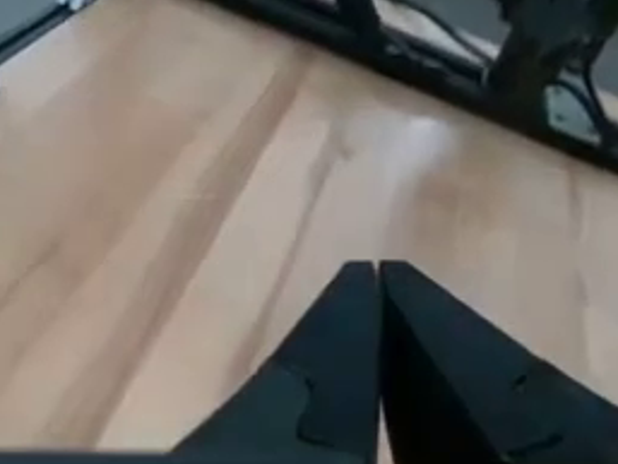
Q1. What's the z-distance of point <448, 400> from the camera?
A1. roughly 73 millimeters

Q2. Give an estimate of the distance between point <198, 371> and point <448, 400>.
A2. roughly 309 millimeters

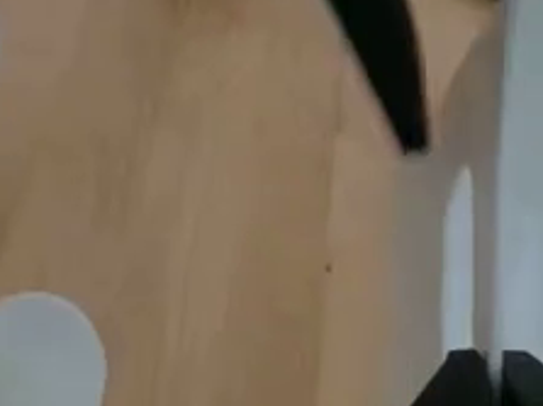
Q3. What's the z-distance of point <390, 168> from the camera?
A3. roughly 450 millimeters

Q4. Give an estimate of the distance between point <247, 307> and point <59, 100>.
A4. roughly 127 millimeters

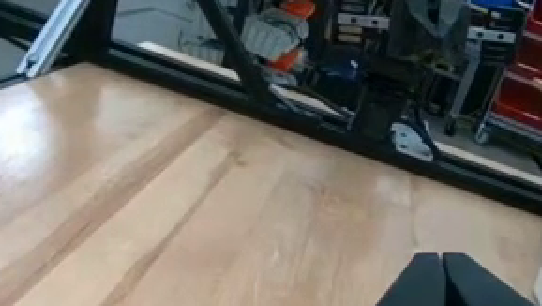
Q5. What's the z-distance of point <36, 70> from the camera?
A5. roughly 688 millimeters

Q6. Give an estimate of the distance between point <36, 70> and point <507, 190>.
A6. roughly 554 millimeters

